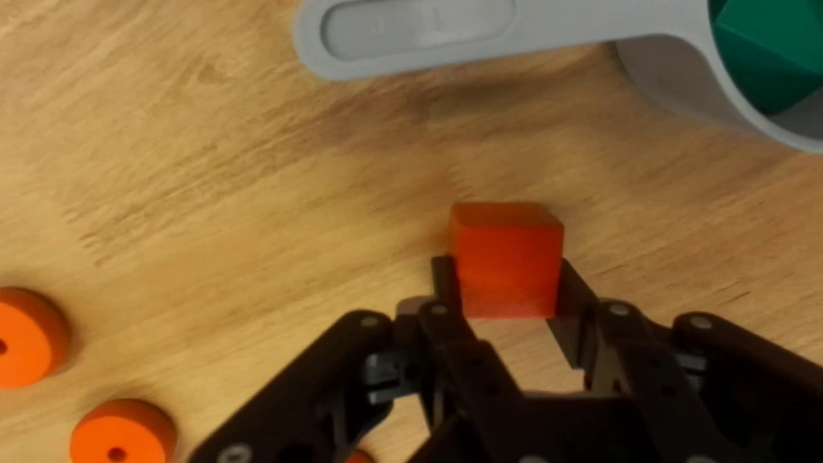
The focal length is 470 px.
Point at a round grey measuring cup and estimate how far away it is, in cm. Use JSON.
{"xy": [675, 76], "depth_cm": 12.1}
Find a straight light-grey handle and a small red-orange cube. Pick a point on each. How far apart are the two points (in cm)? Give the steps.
Straight light-grey handle: at (412, 29), depth ≈ 10.0 cm
Small red-orange cube: at (507, 263), depth ≈ 15.0 cm
Gap across the image ≈ 6.1 cm
Depth gap = 15.0 - 10.0 = 5.0 cm
Distance = sqrt(gap across the image^2 + depth gap^2) = sqrt(6.1^2 + 5.0^2) = 7.9 cm
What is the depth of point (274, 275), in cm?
17.5
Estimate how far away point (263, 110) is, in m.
0.157
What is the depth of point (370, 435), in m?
0.200
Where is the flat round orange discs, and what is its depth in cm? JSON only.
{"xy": [32, 334], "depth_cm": 16.5}
